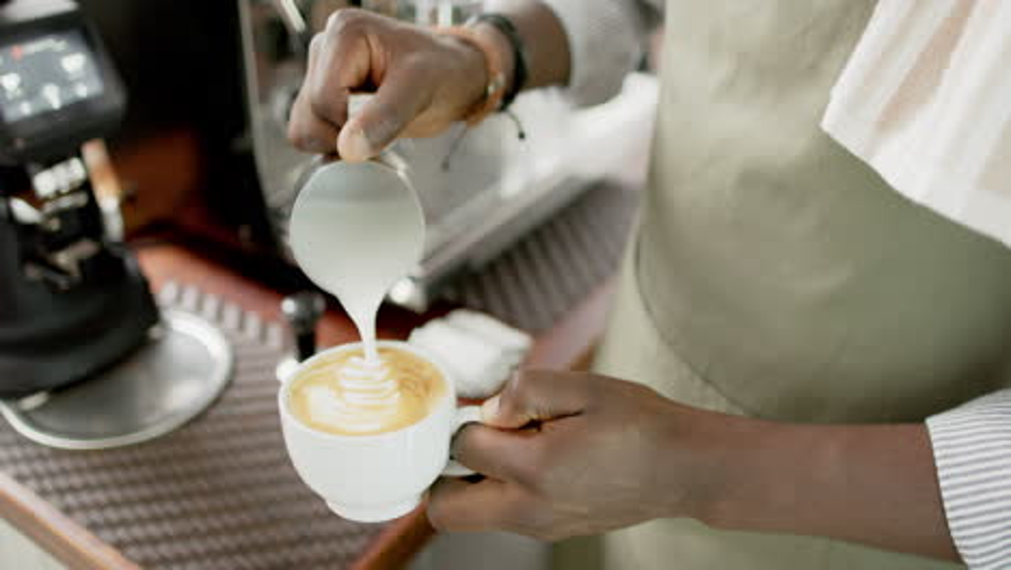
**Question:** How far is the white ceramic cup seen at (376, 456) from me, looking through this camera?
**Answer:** Roughly 65.1 centimeters from the viewpoint.

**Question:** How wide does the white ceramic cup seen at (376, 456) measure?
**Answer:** Looks like 10.0 centimeters.

